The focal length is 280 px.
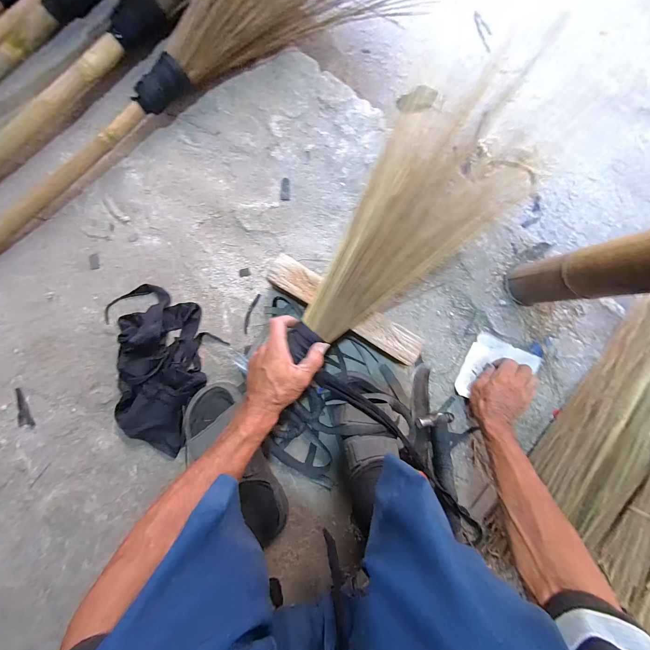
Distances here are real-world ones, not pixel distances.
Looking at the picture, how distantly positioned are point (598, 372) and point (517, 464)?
31.6cm

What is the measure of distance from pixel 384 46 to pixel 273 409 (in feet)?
3.963

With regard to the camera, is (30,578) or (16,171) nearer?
(30,578)

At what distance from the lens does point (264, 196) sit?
0.596m

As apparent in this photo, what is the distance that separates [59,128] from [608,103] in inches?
66.62

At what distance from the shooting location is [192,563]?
0.214 meters

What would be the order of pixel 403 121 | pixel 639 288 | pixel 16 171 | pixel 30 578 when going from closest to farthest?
pixel 639 288 → pixel 30 578 → pixel 16 171 → pixel 403 121

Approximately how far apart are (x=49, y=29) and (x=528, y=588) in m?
1.161

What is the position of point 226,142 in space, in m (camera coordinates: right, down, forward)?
(-0.208, -0.386, 0.602)

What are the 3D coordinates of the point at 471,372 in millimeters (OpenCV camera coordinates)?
(300, 96, 578)

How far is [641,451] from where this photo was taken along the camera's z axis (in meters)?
0.548

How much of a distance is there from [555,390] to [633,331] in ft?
0.607

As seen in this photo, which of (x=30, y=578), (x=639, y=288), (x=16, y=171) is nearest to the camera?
(x=639, y=288)

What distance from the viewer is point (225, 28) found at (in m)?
0.519

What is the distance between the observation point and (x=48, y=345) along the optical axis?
0.569 metres

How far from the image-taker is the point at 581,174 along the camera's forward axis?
92.4 cm

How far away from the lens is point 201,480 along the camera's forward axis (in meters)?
0.326

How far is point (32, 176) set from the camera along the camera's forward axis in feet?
1.939

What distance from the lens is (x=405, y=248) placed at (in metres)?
0.415

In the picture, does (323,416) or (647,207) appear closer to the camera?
(323,416)

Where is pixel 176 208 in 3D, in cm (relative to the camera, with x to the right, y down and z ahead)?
(-30.6, -24.1, 58.9)

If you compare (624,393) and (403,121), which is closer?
(624,393)

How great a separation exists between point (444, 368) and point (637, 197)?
1.045m
